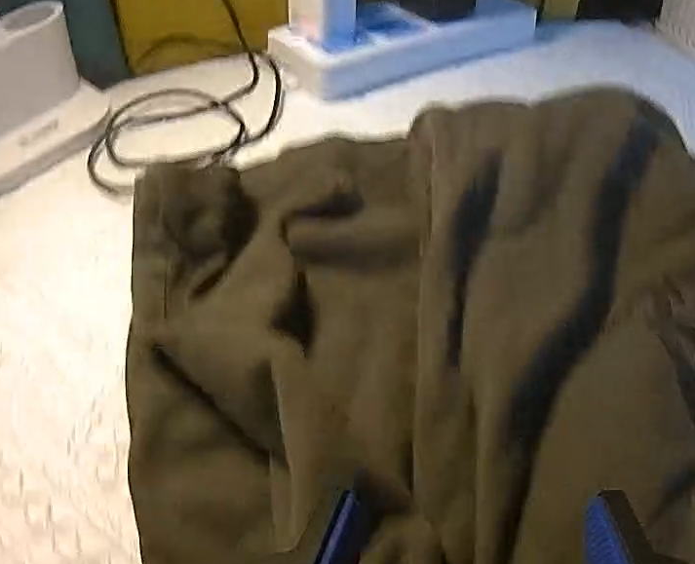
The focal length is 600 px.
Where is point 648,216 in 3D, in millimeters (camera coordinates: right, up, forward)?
(129, 31, 237)

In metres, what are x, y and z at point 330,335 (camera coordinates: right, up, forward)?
(-0.005, -0.017, 0.191)

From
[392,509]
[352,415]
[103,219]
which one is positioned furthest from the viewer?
[103,219]

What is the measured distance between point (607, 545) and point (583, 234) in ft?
0.485

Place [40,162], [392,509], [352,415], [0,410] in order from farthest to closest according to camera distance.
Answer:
1. [40,162]
2. [0,410]
3. [352,415]
4. [392,509]

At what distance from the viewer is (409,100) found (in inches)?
13.78

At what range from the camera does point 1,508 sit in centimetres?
17.6

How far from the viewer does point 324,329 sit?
194 mm

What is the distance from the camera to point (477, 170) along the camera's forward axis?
231 millimetres

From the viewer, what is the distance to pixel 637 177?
247 mm

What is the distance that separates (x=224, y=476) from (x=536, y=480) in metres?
0.089

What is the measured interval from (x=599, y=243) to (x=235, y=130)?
0.208 metres

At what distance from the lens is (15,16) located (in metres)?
0.310

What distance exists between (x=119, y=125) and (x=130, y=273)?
0.426 feet

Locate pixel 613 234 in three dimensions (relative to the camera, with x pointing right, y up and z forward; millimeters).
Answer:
(106, 21, 225)

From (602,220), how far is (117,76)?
1.101ft

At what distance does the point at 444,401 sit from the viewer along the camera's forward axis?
16.7cm

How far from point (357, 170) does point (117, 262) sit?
0.114 meters

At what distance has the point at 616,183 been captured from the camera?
23.9 centimetres

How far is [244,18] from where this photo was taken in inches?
15.03

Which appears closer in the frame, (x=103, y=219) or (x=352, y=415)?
(x=352, y=415)

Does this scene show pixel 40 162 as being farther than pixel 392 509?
Yes

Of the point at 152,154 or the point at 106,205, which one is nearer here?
the point at 106,205
